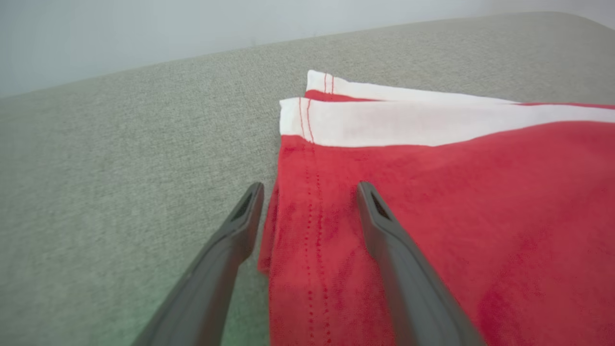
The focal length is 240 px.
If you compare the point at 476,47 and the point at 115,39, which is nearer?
the point at 476,47

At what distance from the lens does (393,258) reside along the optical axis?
7.3 cm

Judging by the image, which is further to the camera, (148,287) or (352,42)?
(352,42)

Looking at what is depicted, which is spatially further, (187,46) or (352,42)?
(187,46)

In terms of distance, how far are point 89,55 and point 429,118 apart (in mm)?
392

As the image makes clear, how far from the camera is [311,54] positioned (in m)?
0.174

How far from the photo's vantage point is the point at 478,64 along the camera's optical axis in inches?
6.93

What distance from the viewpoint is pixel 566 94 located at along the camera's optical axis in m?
0.159

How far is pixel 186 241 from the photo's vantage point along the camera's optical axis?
8.8 centimetres

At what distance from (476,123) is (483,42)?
13.2 centimetres

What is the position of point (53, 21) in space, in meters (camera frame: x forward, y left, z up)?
(0.240, 0.286, 0.184)

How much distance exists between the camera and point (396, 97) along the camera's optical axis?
14.8 centimetres

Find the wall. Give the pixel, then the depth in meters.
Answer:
[144,29], 0.284 meters

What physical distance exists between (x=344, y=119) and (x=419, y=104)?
2.01 inches

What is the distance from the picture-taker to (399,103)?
0.145 meters

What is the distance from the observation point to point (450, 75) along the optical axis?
0.162m

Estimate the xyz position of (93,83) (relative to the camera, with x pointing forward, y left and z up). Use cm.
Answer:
(15.0, 14.3, 6.7)

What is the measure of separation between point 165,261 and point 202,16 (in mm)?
342
